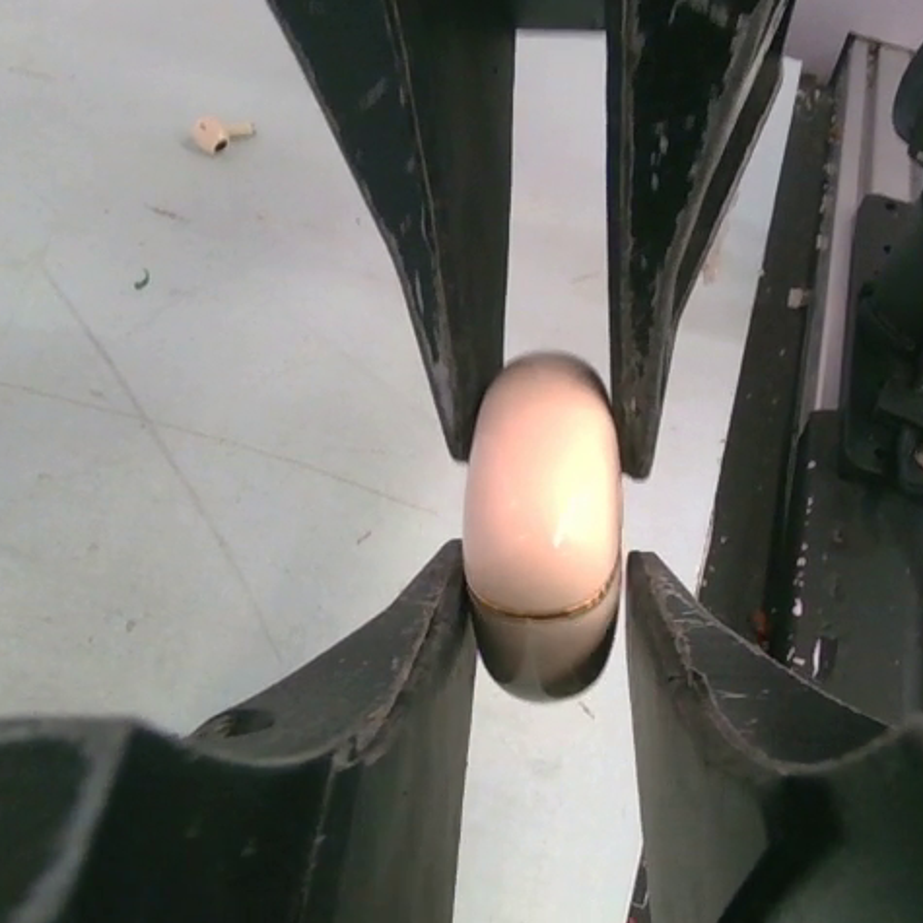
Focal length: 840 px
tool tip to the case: 38 mm
